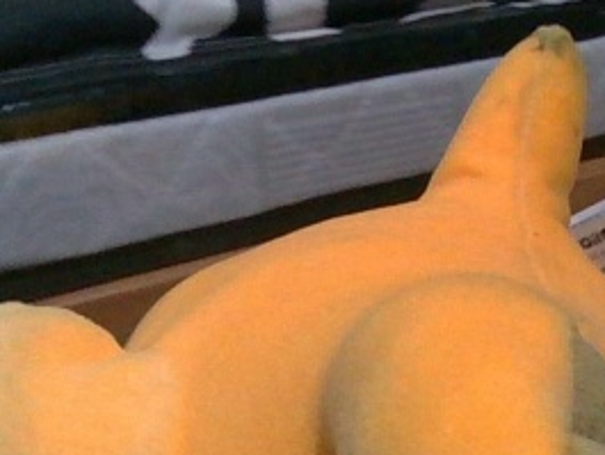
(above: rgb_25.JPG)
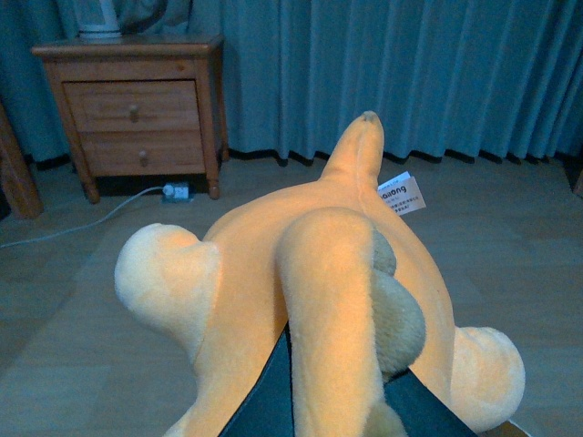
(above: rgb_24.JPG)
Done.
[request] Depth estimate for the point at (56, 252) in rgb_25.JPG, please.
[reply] 14.3 inches
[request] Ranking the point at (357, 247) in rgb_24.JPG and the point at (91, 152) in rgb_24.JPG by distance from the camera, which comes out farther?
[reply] the point at (91, 152) in rgb_24.JPG
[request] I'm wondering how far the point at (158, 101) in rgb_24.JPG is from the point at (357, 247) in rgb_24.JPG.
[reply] 47.3 inches
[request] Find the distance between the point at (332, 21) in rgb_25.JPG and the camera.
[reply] 16.6 inches
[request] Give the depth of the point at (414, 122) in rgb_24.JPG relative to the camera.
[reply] 55.8 inches
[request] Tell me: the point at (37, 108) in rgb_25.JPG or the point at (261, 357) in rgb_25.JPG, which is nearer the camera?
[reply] the point at (261, 357) in rgb_25.JPG
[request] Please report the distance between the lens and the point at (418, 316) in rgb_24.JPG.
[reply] 2.7 inches
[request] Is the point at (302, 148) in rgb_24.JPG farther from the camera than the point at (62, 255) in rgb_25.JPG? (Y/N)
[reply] Y
